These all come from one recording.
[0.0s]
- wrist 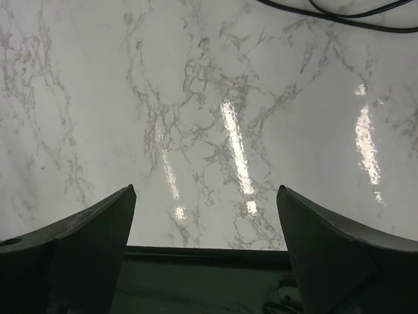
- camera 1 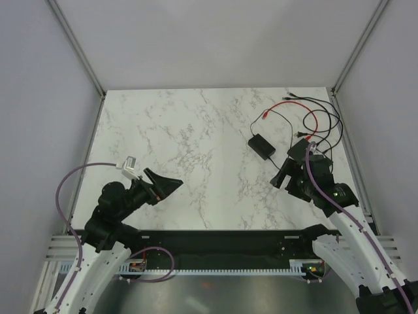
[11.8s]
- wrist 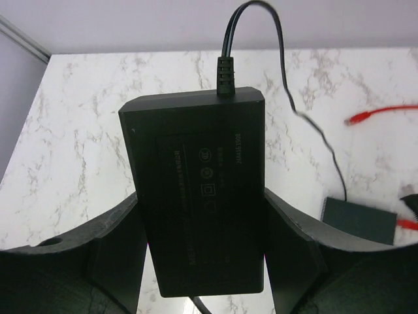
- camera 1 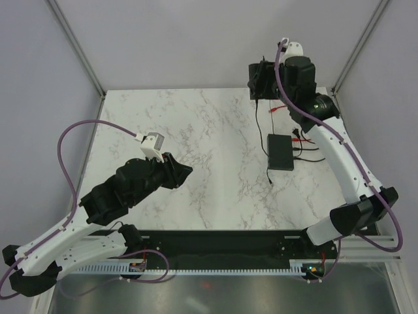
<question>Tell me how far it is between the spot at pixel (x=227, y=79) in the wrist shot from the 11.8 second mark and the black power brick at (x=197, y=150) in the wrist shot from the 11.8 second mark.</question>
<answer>1.4 in</answer>
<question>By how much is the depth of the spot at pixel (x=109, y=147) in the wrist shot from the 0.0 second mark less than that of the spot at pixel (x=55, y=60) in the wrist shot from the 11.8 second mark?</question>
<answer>16.0 in</answer>
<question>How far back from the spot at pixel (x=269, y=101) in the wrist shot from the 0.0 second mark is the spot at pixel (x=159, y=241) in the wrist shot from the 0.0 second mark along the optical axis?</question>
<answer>4.4 in</answer>
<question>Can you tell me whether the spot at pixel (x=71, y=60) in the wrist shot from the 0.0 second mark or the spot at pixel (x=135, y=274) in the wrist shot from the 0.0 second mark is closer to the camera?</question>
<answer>the spot at pixel (x=71, y=60) in the wrist shot from the 0.0 second mark</answer>
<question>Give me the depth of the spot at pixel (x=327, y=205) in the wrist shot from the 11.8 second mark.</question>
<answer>16.0 in</answer>
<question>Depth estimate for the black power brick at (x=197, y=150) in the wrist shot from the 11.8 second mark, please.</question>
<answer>4.2 in</answer>
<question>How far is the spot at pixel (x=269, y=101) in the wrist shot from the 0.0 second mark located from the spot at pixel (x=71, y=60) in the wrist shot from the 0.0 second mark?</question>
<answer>10.3 in</answer>
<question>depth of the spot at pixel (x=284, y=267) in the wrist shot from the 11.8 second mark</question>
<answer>3.9 in</answer>
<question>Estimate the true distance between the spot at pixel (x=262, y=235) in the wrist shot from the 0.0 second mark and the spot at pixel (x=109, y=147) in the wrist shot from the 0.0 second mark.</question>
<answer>8.8 in</answer>
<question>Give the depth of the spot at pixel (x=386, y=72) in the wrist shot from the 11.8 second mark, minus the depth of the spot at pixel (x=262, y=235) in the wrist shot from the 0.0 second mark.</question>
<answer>7.2 in</answer>
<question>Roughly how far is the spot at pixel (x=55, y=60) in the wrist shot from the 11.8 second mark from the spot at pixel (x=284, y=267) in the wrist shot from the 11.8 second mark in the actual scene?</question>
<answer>34.4 in</answer>
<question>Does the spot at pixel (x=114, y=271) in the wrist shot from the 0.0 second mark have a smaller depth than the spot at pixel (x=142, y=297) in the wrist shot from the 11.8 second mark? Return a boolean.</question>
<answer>true</answer>
